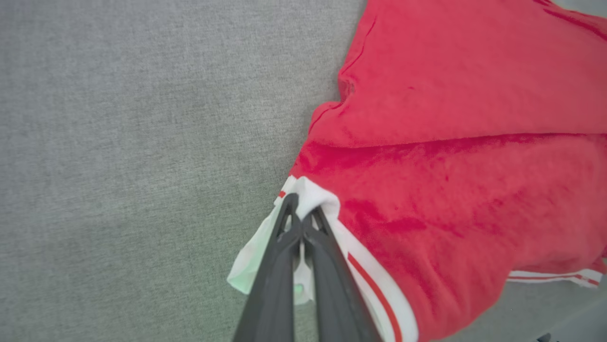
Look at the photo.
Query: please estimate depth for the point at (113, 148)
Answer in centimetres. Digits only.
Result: 13.5
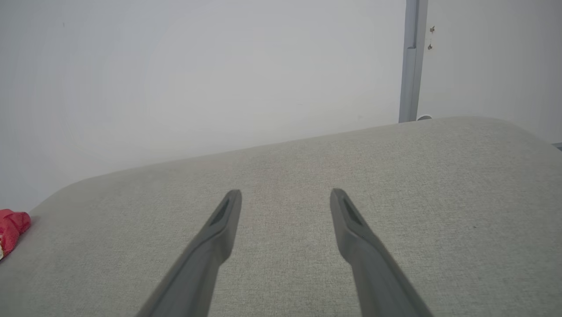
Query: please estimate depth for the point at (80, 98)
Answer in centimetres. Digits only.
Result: 57.1
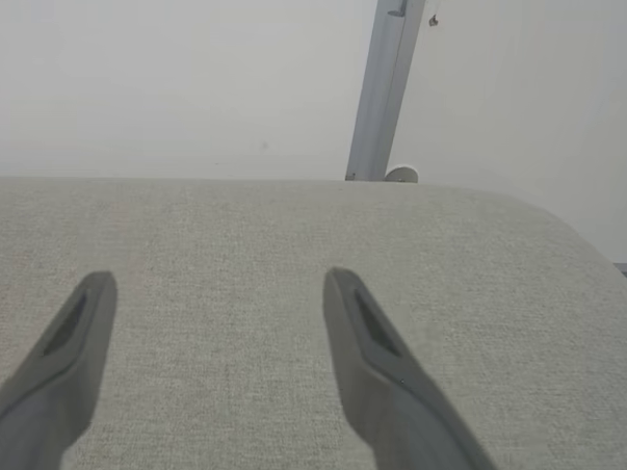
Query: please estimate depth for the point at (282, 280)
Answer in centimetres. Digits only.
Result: 31.5
